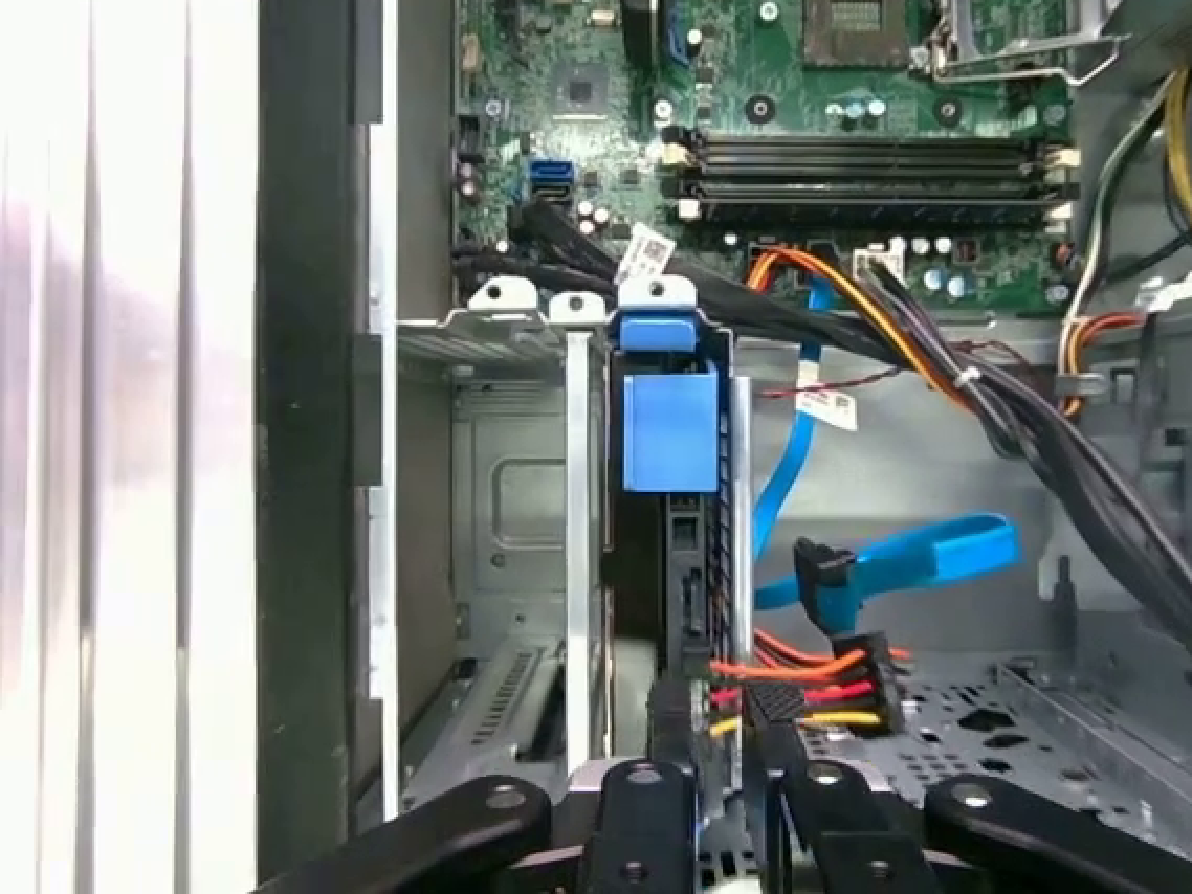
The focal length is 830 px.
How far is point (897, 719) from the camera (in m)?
0.196
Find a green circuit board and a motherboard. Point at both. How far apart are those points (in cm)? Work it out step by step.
Green circuit board: at (552, 88), depth ≈ 33.0 cm
Motherboard: at (696, 65), depth ≈ 33.1 cm
Difference across the image ≈ 5.8 cm
Depth difference = 33.1 - 33.0 = 0.1 cm
Straight-line distance = √(difference across the image² + depth difference²) = √(5.8² + 0.1²) = 5.8 cm
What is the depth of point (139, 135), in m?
0.346
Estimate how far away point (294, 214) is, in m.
0.169
